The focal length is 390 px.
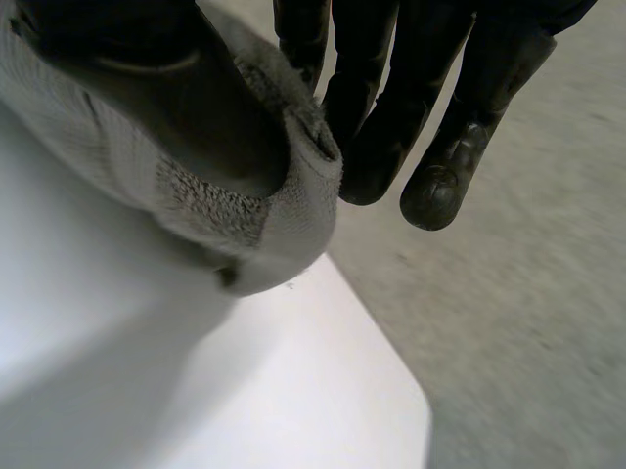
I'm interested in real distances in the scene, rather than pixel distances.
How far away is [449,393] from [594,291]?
0.905 ft

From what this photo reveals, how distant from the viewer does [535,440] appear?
612mm

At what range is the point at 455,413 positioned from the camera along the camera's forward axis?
0.655 meters

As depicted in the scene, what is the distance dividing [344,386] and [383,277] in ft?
0.741

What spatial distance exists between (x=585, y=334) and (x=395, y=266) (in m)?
0.292

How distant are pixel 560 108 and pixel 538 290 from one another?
264 mm

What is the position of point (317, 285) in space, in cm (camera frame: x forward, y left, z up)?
(60.9, -1.2, -8.6)

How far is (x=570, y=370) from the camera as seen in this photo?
577 mm

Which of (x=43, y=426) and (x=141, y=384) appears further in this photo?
(x=141, y=384)

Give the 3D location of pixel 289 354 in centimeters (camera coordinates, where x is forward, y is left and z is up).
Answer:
(45.2, 2.4, -14.4)

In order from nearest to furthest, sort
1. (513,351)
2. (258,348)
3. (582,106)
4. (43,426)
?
(43,426)
(258,348)
(582,106)
(513,351)

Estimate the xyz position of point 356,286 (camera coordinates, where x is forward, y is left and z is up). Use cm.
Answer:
(68.5, -8.3, -9.9)

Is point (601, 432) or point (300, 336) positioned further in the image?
point (601, 432)

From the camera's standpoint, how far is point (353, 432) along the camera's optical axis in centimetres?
44.8

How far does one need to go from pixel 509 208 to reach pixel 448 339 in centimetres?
23.4

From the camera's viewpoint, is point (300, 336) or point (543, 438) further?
point (543, 438)

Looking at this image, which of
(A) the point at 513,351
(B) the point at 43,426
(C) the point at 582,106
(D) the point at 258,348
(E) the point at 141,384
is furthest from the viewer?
(A) the point at 513,351

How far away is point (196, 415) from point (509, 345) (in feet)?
1.638

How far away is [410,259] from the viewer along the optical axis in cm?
64.3

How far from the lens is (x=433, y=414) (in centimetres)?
66.9

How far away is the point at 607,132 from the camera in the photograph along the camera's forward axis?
51.6 centimetres

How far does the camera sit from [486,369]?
24.56 inches

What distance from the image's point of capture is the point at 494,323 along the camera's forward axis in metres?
0.608
